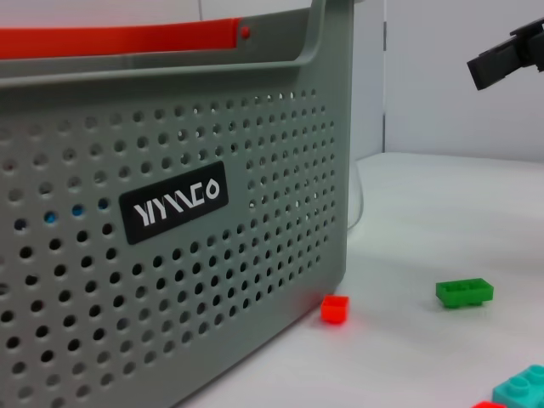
How much distance separates the camera from pixel x=320, y=45? In centimeters, please.
28.6 cm
Report the depth value at pixel x=212, y=223. In centimeters, please.
24.1 cm
What depth does the camera see pixel x=78, y=46 at? In centimeters, please.
43.8 cm
How far away from the viewer does pixel x=460, y=128 sit? In centimeters, please.
79.8 cm
Next, the distance between pixel x=78, y=46 and pixel x=212, y=223. In centimeters, please.
27.7 cm
Please report the distance between the lens and pixel x=152, y=212. In centimeters, please.
21.4 cm
